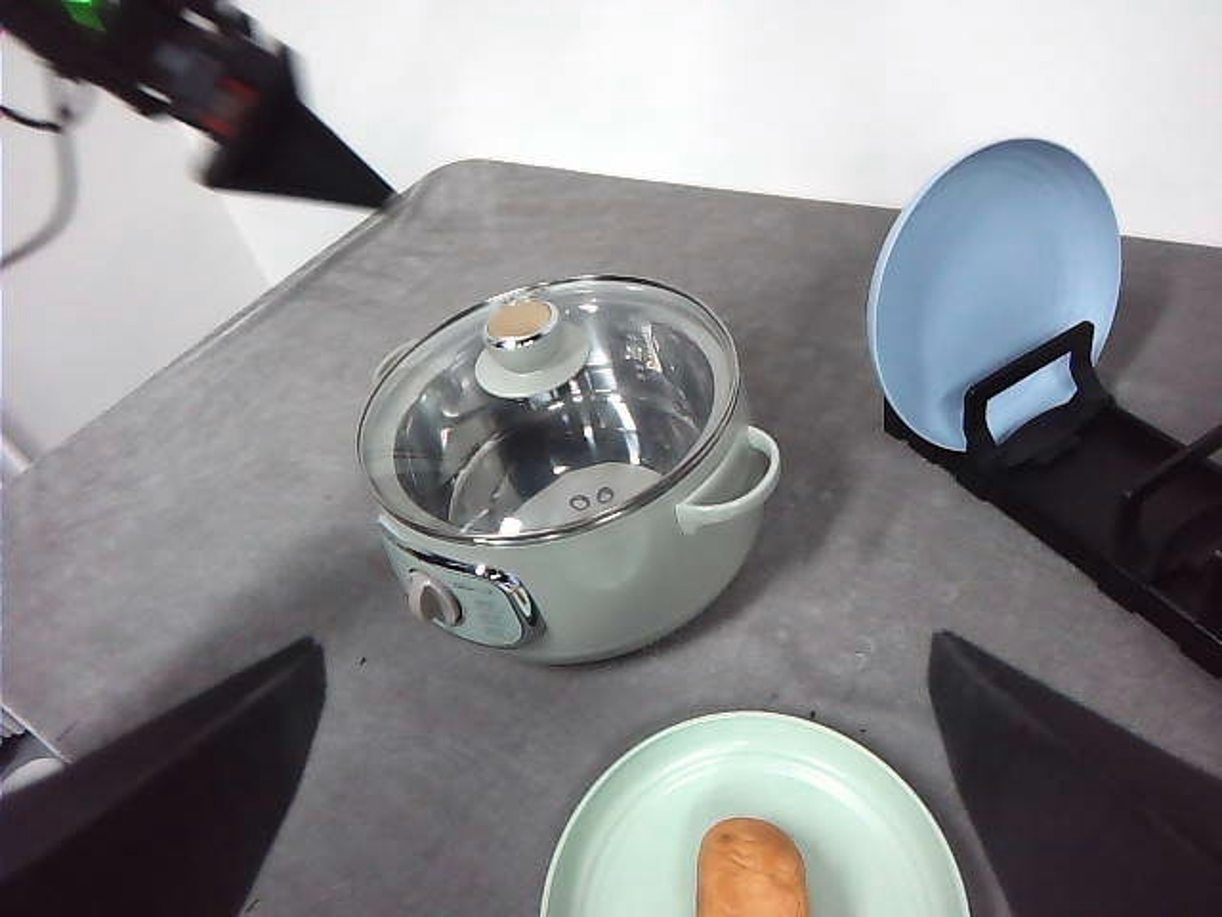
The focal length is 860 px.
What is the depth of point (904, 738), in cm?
47.6
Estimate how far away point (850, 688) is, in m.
0.503
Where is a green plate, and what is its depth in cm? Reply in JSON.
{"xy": [871, 845], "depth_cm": 43.4}
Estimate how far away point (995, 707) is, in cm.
9.7
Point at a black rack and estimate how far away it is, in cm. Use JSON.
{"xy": [1135, 497], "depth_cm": 47.4}
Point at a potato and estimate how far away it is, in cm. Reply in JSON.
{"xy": [749, 870], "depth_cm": 39.5}
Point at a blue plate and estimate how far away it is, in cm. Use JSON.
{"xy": [999, 258], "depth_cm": 57.4}
